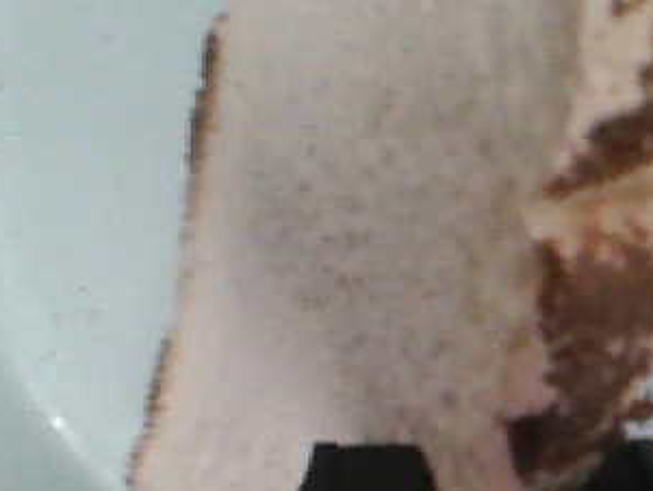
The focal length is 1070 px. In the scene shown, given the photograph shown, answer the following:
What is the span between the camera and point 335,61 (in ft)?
0.423

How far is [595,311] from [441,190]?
21 mm

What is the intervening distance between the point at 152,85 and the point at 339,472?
0.407 feet

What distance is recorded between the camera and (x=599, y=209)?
0.097 meters

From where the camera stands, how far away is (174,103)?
0.698ft

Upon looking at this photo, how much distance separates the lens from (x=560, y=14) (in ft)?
0.310

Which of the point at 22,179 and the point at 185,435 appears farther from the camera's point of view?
the point at 22,179

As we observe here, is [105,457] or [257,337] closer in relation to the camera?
[257,337]

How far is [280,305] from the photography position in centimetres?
14.5

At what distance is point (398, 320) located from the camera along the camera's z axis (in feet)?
0.382

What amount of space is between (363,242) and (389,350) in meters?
0.013

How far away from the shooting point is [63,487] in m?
0.237

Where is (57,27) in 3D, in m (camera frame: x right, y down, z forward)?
(-0.055, -0.045, 0.230)

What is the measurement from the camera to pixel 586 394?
3.97 inches

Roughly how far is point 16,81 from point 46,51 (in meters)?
0.012

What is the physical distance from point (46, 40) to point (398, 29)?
0.439 feet

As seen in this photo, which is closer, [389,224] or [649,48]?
[649,48]

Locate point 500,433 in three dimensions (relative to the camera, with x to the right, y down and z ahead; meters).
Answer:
(0.017, 0.018, 0.104)

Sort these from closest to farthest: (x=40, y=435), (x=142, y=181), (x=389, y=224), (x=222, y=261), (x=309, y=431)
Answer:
(x=389, y=224), (x=309, y=431), (x=222, y=261), (x=142, y=181), (x=40, y=435)

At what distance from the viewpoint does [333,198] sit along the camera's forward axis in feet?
0.428

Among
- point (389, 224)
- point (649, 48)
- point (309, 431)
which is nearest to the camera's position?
point (649, 48)

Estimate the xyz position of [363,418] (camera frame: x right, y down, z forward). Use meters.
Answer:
(0.004, 0.020, 0.124)

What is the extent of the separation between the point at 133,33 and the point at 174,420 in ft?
0.260
